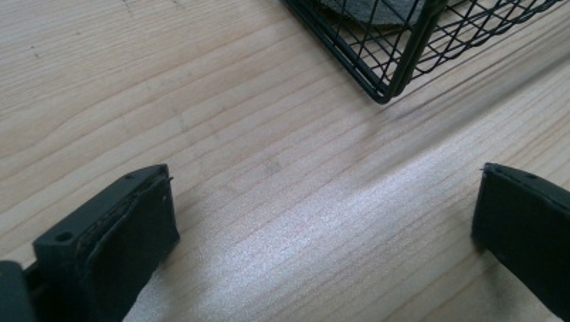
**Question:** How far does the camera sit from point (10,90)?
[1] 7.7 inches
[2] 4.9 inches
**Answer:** 2

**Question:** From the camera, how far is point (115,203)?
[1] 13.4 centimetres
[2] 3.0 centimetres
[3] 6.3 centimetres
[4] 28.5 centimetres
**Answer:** 3

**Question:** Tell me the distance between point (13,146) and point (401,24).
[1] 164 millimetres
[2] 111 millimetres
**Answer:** 1

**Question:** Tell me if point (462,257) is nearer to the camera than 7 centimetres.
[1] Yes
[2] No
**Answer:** 2

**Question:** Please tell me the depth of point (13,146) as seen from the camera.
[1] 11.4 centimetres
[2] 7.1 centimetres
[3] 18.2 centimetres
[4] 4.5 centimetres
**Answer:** 1

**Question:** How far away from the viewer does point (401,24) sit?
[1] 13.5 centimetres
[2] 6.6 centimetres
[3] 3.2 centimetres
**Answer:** 1

